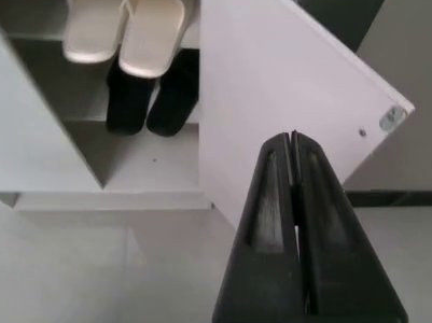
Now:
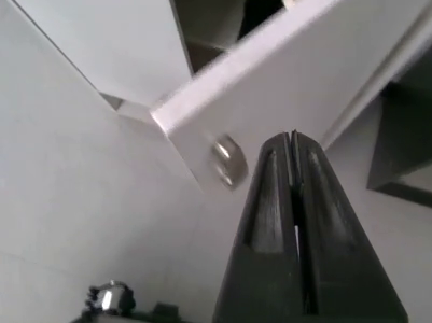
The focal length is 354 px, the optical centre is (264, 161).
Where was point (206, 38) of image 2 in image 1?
[80, 114]
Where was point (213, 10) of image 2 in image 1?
[84, 90]
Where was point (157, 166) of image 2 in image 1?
[65, 247]
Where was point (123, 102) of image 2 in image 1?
[19, 196]
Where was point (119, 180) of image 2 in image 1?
[26, 272]
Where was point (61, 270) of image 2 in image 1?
out of view
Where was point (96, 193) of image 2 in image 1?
[3, 292]
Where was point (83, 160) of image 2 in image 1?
out of view
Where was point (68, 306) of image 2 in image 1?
out of view
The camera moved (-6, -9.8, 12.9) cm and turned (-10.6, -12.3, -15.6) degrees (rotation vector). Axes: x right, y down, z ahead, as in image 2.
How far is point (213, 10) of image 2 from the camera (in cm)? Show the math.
Same point in image 1: (84, 90)
Lens distortion: small
Corrected for the turn = (84, 90) rotated by (10.6, 12.3, 15.6) degrees = (196, -9)
Shift in y = -9 - 10 = -19 px
Pixels from centre = -9 - 161 = -170 px
Depth = (focal length * move down - pixels from centre * move ahead) / shift = (354 * (-9.8) - (-170) * 12.9) / (-19) = (-3469.2 - (-2193)) / (-19) = -1276.2 / (-19) = 67.2 cm
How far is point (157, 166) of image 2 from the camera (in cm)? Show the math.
Same point in image 1: (65, 247)
Lens distortion: small
Corrected for the turn = (65, 247) rotated by (10.6, 12.3, 15.6) degrees = (151, 135)
Shift in y = 135 - 166 = -31 px
Pixels from centre = 135 - 161 = -26 px
Depth = (focal length * move down - pixels from centre * move ahead) / shift = (354 * (-9.8) - (-26) * 12.9) / (-31) = (-3469.2 - (-335.4)) / (-31) = -3133.8 / (-31) = 101.1 cm
